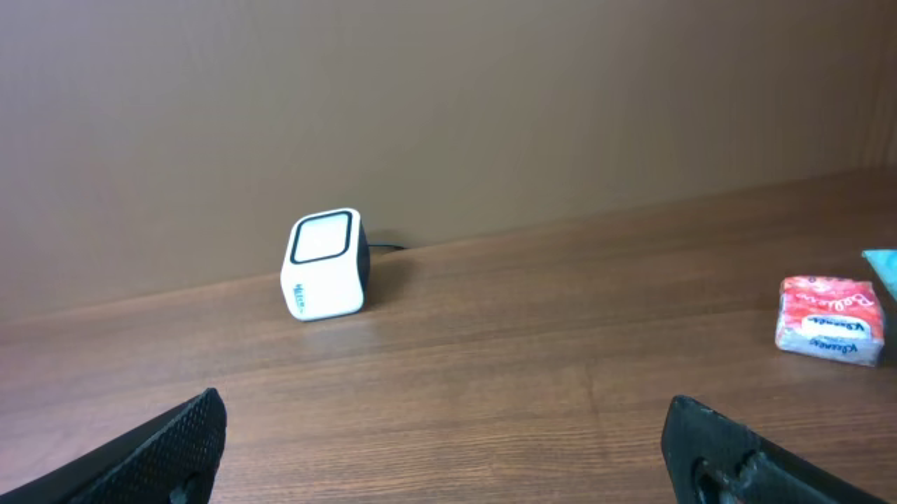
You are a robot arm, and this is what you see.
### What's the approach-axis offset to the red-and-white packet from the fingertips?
20.1cm.

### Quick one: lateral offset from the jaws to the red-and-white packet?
27.6cm right.

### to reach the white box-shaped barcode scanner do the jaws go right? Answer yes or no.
No.

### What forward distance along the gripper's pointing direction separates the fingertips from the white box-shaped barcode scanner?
37.6cm.

